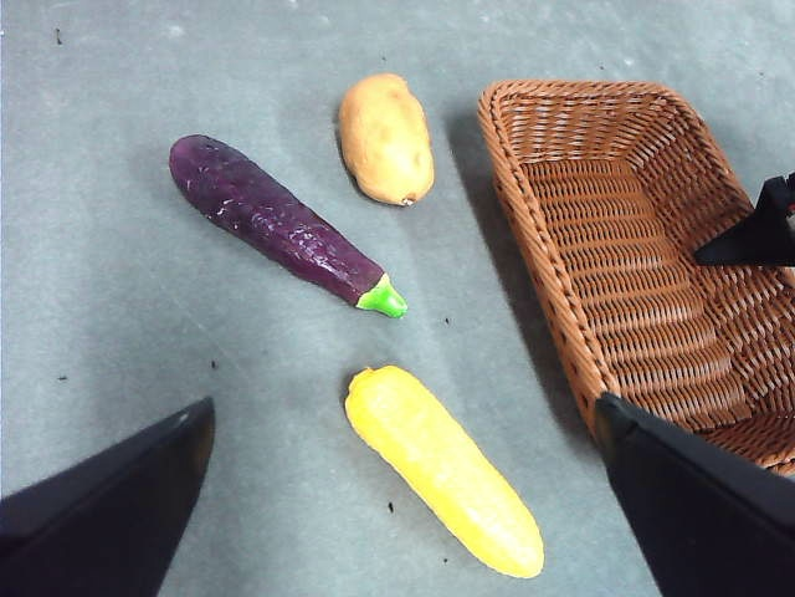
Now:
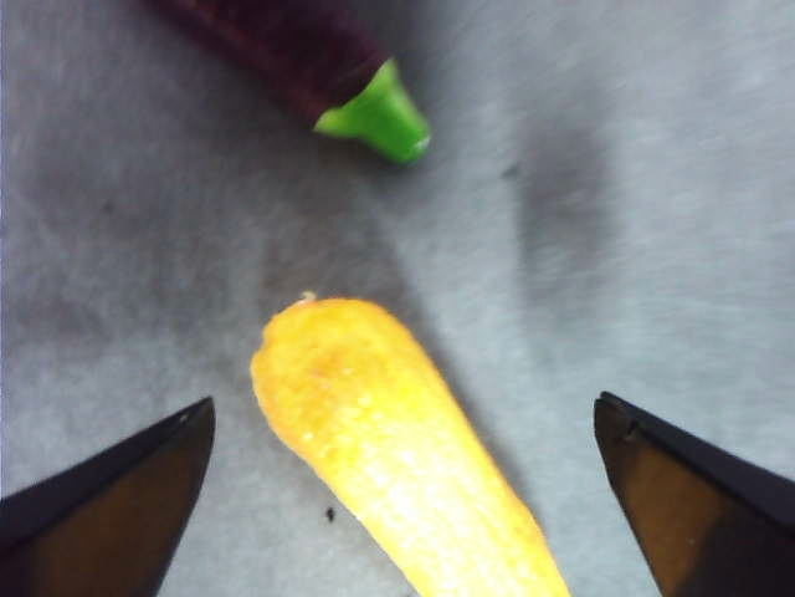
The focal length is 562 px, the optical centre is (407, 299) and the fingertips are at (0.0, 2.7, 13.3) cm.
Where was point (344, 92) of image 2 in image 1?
[370, 286]
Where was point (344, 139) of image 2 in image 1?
[370, 310]
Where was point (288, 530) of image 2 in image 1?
[370, 518]
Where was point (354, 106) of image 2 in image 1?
[373, 293]
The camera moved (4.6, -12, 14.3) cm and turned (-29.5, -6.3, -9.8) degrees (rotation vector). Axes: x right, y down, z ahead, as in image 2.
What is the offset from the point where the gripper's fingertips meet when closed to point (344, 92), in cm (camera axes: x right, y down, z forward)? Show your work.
Same point in image 1: (370, 286)
Lens distortion: small
With the camera's turn undone = (370, 286) rotated by (29.5, 6.3, 9.8) degrees = (463, -37)
Parallax in y = -37 − 92 = -129 px
Pixels from centre = -37 − 299 = -336 px
Depth = (focal length × move down − pixels from centre × move ahead) ÷ parallax = (562 × (-12) − (-336) × 14.3) ÷ (-129) = (-6744 − (-4804.8)) ÷ (-129) = -1939.2 ÷ (-129) = 15.0 cm
Right of the camera = (x − centre x) × depth ÷ focal length = (344 − 407) × 15.0 ÷ 562 = -1.7 cm
Down from the camera = (y − centre y) × depth ÷ focal length = (92 − 299) × 15.0 ÷ 562 = -5.5 cm
Offset = (right, down, depth) − fingertips = (-1.7, -5.5, 15.0) − (0.0, 2.7, 13.3) = (-1.7, -8.2, 1.7) cm
Is that point where the fingertips would close? no
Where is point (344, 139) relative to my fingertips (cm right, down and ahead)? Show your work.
Same point in image 1: (370, 310)
Lens distortion: small
With the camera's turn undone = (370, 310) rotated by (29.5, 6.3, 9.8) degrees = (458, -5)
Parallax in y = -5 − 139 = -144 px
Pixels from centre = -5 − 299 = -304 px
Depth = (focal length × move down − pixels from centre × move ahead) ÷ parallax = (562 × (-12) − (-304) × 14.3) ÷ (-144) = (-6744 − (-4347.2)) ÷ (-144) = -2396.8 ÷ (-144) = 16.6 cm
Right of the camera = (x − centre x) × depth ÷ focal length = (344 − 407) × 16.6 ÷ 562 = -1.9 cm
Down from the camera = (y − centre y) × depth ÷ focal length = (139 − 299) × 16.6 ÷ 562 = -4.7 cm
Offset = (right, down, depth) − fingertips = (-1.9, -4.7, 16.6) − (0.0, 2.7, 13.3) = (-1.9, -7.4, 3.3) cm
Is that point where the fingertips would close? no
